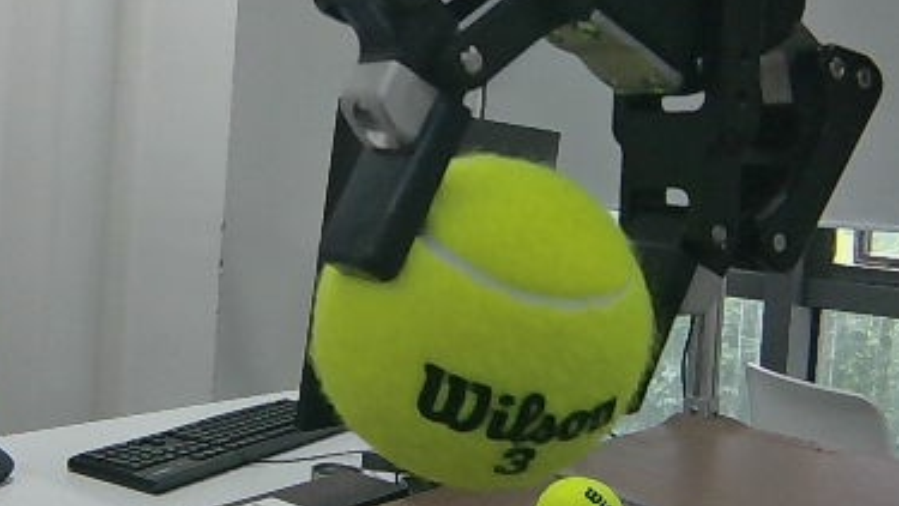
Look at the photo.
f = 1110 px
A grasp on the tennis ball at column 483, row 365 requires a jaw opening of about 6.3 cm.
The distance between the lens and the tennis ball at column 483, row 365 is 20.0 cm.
